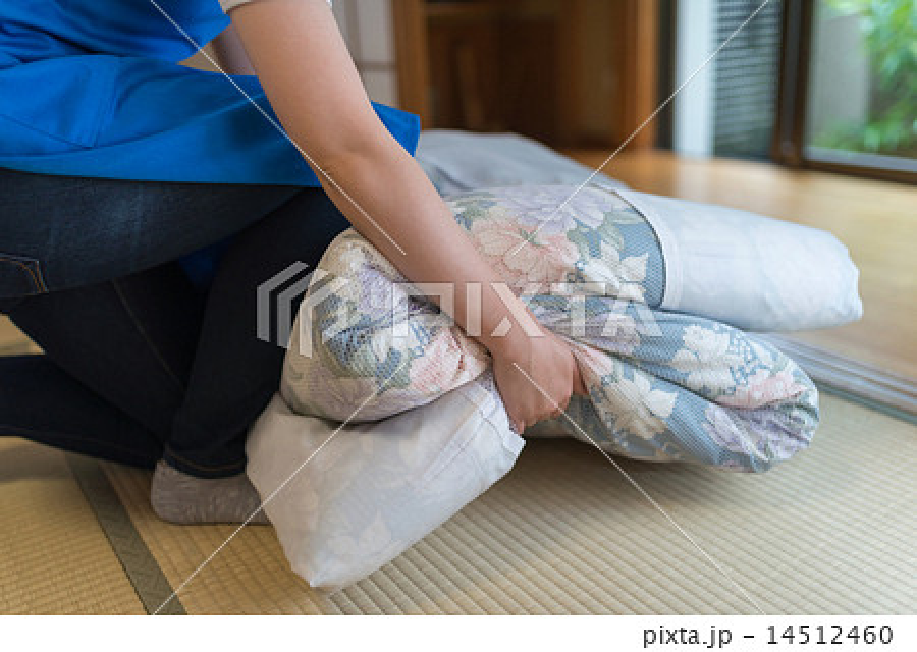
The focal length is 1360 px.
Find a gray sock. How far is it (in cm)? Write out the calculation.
Location: (204, 498)
Opposite edges: (151, 492), (259, 506)
Size in the image = √((259 - 151)² + (506 - 492)²) = 109 px
Physical size ≈ 16.0 cm
Distance = focal length × physical size / size in the image = 1360 × 16.0 / 109 = 199.6 cm
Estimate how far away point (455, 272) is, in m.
1.766
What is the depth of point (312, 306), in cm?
178.0
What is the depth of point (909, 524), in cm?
191.2
